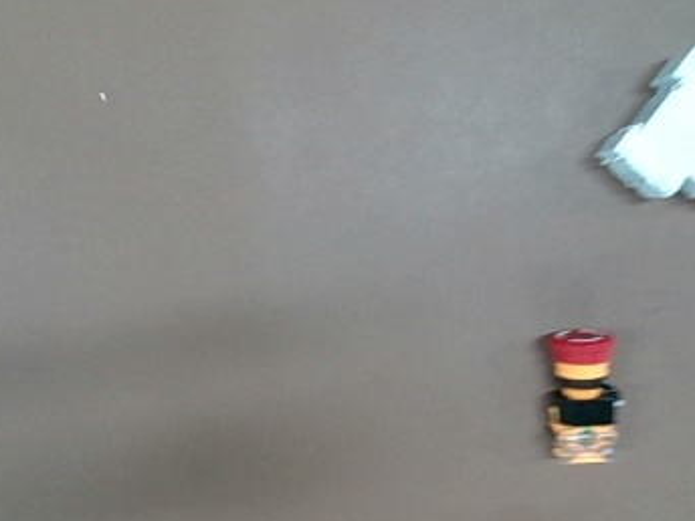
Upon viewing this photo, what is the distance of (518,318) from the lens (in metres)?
0.49

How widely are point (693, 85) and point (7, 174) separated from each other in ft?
1.35

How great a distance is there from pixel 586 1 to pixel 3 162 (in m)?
0.37

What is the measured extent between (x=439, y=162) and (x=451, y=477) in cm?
19.9

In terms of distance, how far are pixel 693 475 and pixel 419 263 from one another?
222 mm

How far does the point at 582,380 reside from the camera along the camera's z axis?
465mm

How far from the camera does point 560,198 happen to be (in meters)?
0.49

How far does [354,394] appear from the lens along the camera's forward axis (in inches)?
19.37

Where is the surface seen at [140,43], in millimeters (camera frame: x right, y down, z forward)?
(-127, -133, 481)

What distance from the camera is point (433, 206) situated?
1.595 ft

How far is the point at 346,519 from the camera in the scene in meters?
0.50

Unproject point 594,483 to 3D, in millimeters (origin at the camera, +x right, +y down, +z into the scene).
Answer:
(157, 143, 497)

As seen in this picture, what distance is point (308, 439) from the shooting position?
0.49 metres

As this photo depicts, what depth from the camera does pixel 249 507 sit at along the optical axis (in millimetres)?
496

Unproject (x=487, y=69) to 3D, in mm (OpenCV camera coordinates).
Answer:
(84, -114, 482)

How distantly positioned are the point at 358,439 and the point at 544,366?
0.411 feet

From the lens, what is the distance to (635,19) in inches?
18.95
